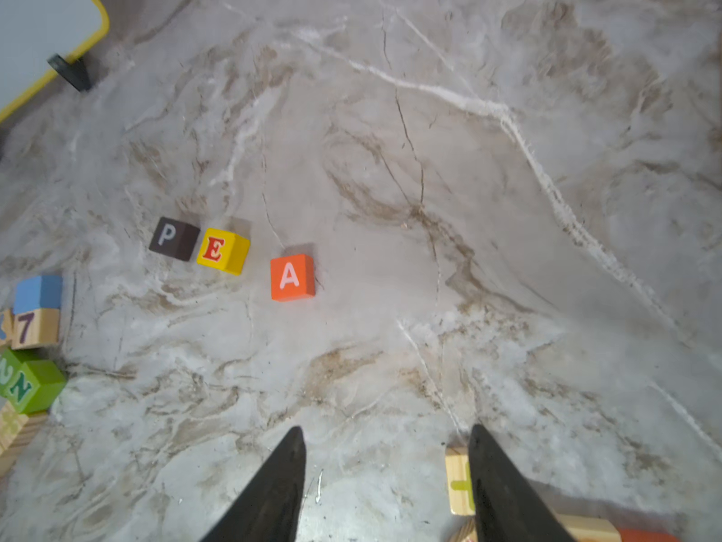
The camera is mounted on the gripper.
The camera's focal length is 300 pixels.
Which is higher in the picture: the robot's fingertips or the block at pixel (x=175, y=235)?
the block at pixel (x=175, y=235)
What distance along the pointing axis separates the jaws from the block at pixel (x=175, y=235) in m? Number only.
0.175
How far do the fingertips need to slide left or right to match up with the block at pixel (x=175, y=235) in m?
left 0.180
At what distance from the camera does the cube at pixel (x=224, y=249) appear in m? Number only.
0.237
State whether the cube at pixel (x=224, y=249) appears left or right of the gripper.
left
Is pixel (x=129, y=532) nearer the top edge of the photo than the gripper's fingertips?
no
